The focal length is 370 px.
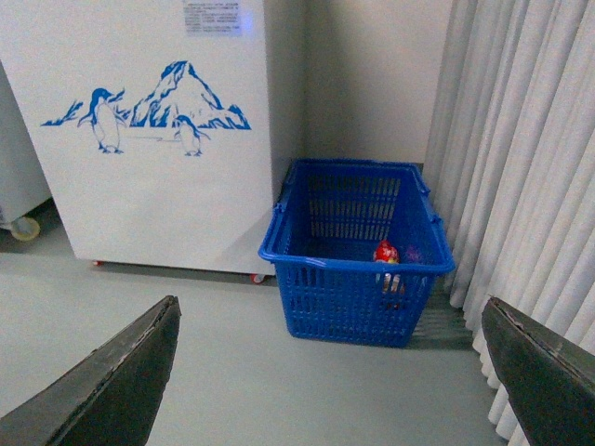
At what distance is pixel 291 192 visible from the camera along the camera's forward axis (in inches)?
32.70

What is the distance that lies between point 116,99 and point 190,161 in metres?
0.174

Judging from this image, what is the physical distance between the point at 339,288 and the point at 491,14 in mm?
603

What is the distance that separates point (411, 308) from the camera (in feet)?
2.312

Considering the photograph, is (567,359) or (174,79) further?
(174,79)

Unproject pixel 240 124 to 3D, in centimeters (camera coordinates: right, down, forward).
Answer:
(-10.9, -19.4, 70.1)

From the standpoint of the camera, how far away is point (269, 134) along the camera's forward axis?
2.312 feet

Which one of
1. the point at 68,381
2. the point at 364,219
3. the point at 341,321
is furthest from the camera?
the point at 364,219

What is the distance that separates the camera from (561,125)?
1.568 feet

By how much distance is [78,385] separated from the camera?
0.068 m

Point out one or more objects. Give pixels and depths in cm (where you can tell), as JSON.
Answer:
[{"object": "fridge", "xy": [139, 139], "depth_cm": 74.0}, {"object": "blue plastic basket", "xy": [358, 279]}, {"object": "red-topped drink", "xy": [387, 253], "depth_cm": 90.9}]

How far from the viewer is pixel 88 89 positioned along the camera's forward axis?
27.45 inches

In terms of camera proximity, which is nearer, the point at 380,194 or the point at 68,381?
the point at 68,381

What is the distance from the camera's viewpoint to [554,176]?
0.493 m

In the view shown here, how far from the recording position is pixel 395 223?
0.981 m

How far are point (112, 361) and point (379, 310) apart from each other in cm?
69.3

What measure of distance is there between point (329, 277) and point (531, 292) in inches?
12.67

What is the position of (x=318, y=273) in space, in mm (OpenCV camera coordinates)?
(38, 85, 682)
